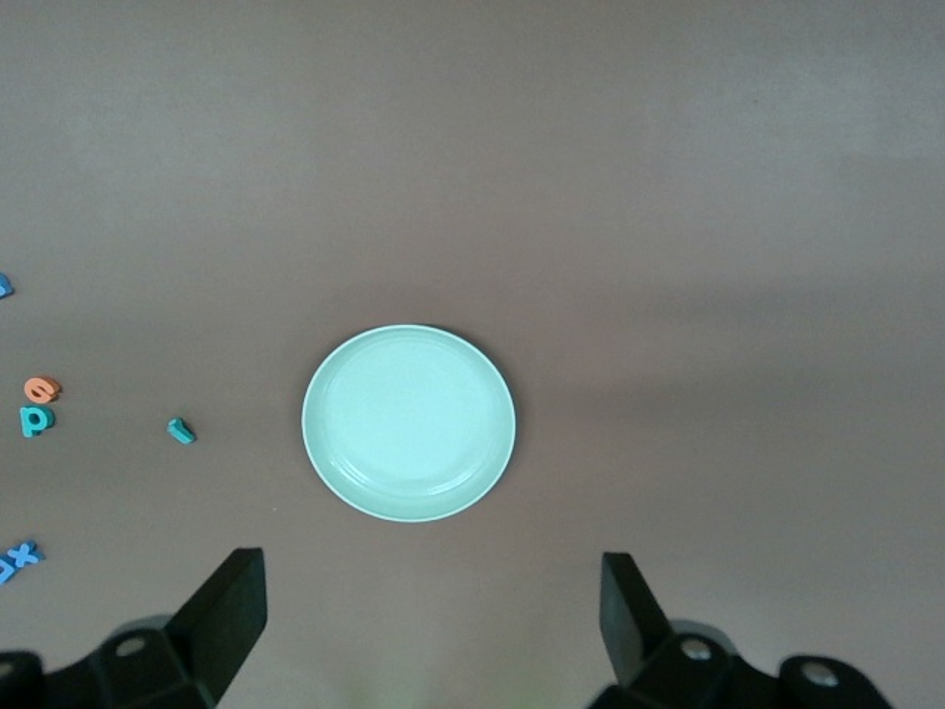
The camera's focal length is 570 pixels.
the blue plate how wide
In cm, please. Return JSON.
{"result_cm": 19.7}

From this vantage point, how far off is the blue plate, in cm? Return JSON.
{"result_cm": 55.1}

